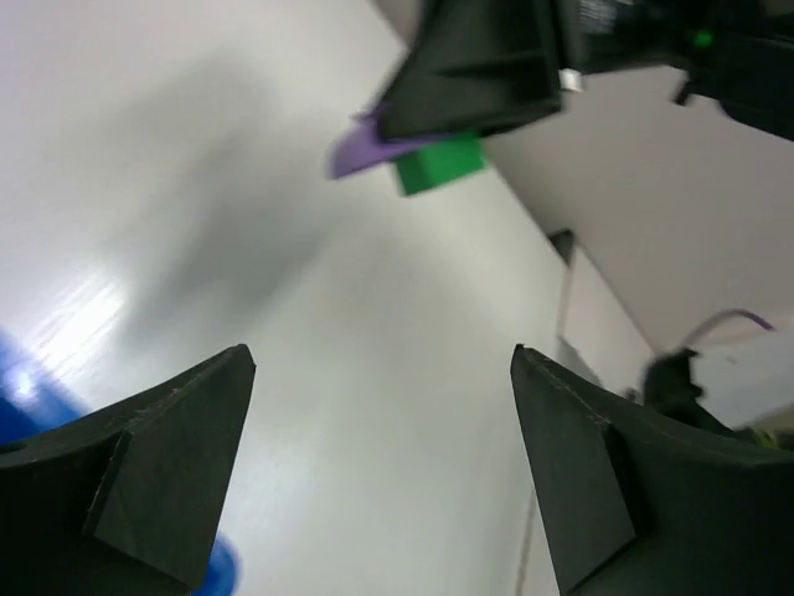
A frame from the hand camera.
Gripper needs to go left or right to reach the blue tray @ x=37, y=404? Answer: left
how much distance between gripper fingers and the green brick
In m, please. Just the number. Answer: 0.11
